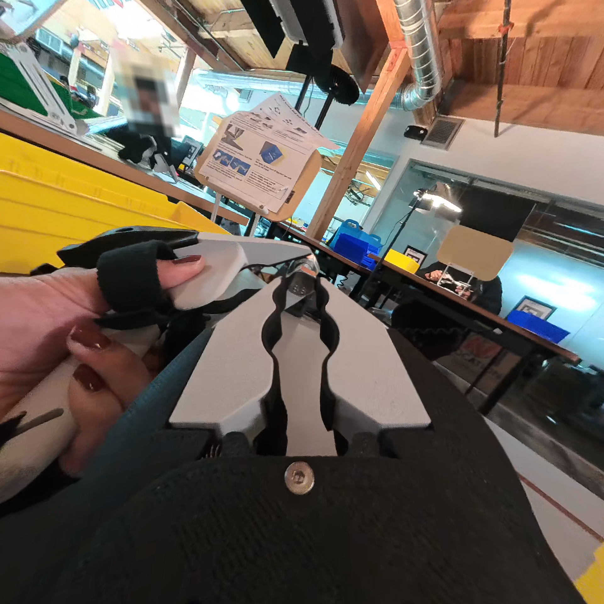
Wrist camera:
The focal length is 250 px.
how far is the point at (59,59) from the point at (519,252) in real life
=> 24.9 feet
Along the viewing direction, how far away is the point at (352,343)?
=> 0.3 feet
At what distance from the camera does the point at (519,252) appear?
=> 10.2 feet
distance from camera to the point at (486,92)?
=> 10.6 feet
